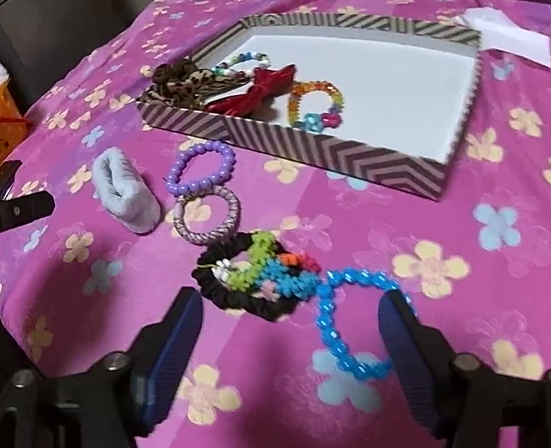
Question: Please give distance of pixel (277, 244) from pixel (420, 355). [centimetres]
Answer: The real-world distance between pixel (277, 244) and pixel (420, 355) is approximately 14.3 centimetres.

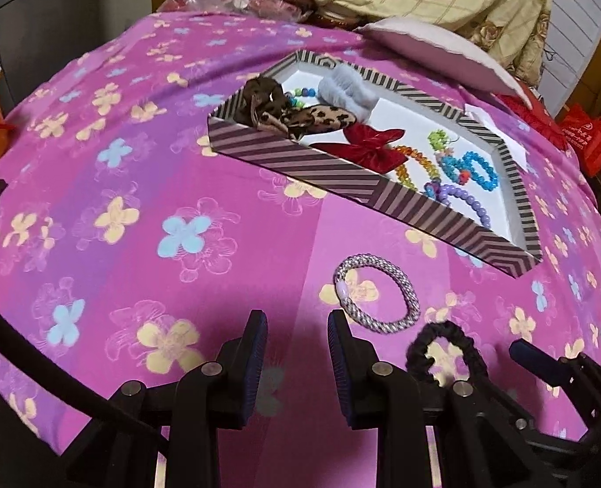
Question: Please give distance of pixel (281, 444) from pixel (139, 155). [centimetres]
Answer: The real-world distance between pixel (281, 444) and pixel (139, 155) is approximately 25.6 centimetres.

